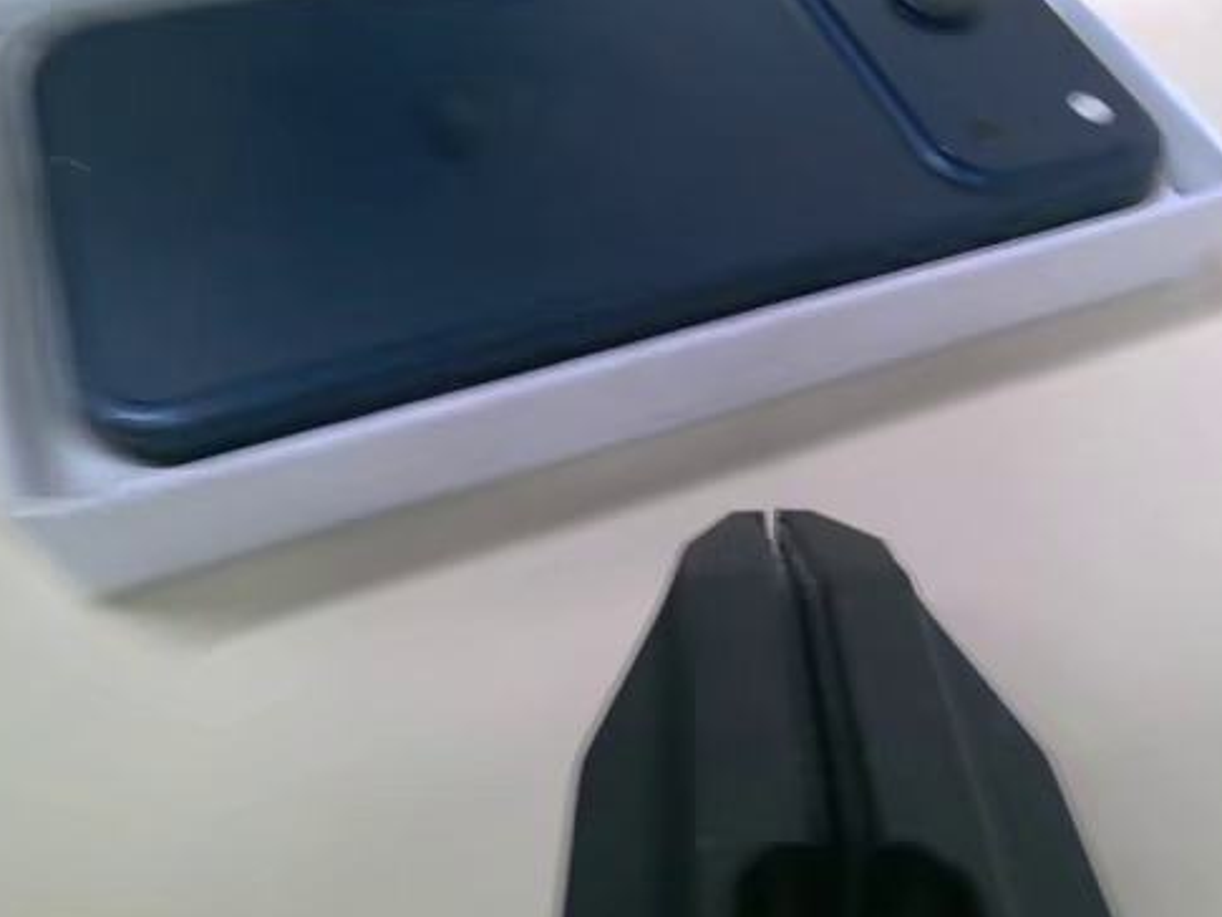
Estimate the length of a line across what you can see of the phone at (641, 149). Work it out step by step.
Real span ≈ 17.3 cm
Edges: (53, 257), (1101, 66)
Span in pixels = sqrt((1101 - 53)^2 + (257 - 66)^2) = 1065 px
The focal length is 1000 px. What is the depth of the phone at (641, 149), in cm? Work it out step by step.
Distance = focal length * real span / span in pixels = 1000 * 17.3 / 1065 = 16.2 cm
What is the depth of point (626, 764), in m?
0.065
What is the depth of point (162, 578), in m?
0.129
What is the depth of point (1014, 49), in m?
0.180
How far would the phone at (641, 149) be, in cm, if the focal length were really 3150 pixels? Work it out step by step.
Distance = focal length * real span / span in pixels = 3150 * 17.3 / 1065 = 51.2 cm
